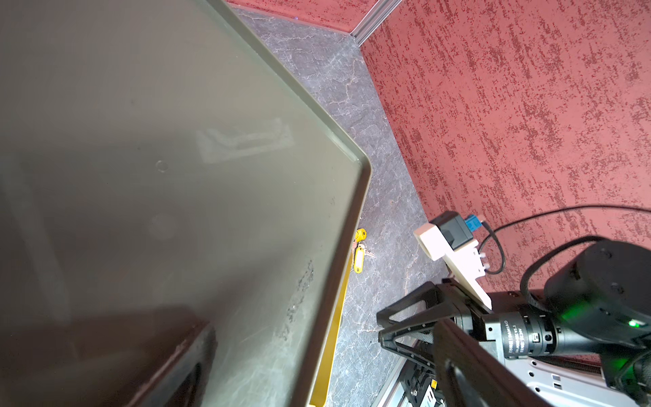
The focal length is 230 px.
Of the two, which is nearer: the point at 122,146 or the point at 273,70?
the point at 122,146

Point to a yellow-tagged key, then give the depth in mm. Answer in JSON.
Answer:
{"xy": [358, 258], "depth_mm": 456}

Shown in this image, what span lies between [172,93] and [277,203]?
74 millimetres

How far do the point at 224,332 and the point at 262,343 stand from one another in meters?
0.020

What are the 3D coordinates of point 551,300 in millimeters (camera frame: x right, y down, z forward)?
(209, 84, 208)

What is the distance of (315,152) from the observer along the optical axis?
0.165m

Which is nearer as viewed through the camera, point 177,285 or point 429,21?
point 177,285

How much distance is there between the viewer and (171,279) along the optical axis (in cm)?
9.6

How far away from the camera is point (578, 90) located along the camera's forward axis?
17.99 inches

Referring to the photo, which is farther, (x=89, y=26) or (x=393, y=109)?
(x=393, y=109)

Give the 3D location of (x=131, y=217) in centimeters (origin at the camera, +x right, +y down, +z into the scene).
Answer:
(-7.8, 0.6, 9.3)

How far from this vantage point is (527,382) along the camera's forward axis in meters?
0.360

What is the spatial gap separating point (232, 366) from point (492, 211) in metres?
0.715

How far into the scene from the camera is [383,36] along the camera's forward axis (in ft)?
2.212

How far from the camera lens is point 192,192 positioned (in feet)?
0.358

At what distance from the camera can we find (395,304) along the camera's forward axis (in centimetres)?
27.8

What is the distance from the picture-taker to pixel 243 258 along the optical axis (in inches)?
4.57

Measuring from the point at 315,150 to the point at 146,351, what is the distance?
5.22 inches
